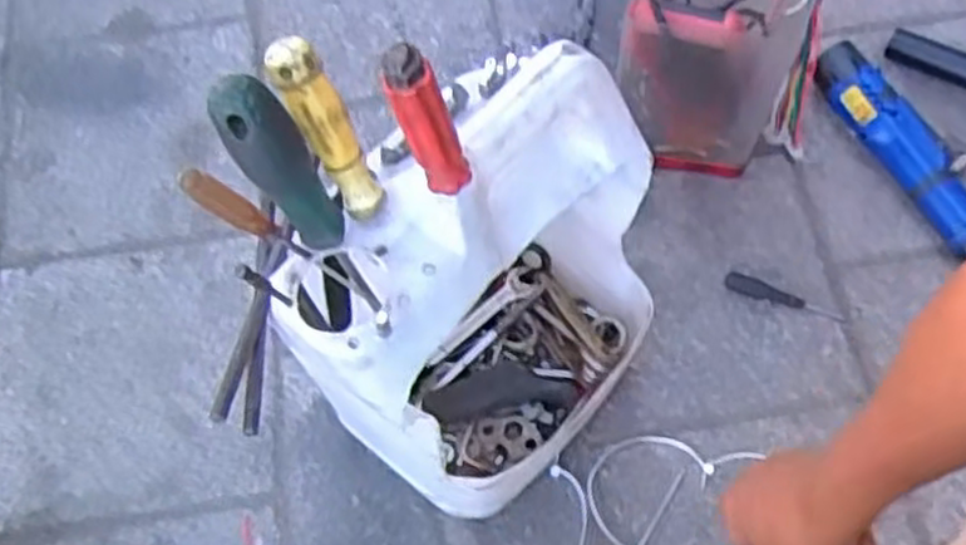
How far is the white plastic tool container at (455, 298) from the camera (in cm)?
64.5
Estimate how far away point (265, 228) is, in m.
0.478
